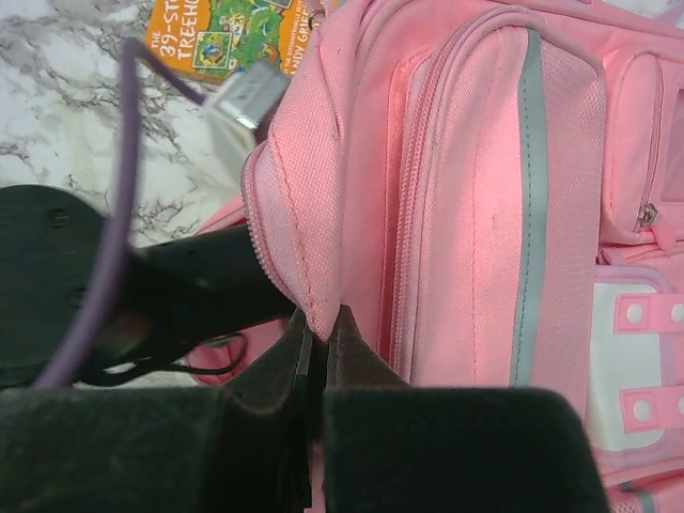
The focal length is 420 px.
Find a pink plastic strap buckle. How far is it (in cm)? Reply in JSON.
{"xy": [639, 312], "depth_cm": 24.5}
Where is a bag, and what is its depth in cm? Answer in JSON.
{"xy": [464, 179], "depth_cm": 16.7}
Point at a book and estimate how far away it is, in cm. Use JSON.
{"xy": [207, 40], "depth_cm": 42.7}
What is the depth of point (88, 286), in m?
0.128
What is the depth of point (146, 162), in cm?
45.4
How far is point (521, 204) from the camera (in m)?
0.171
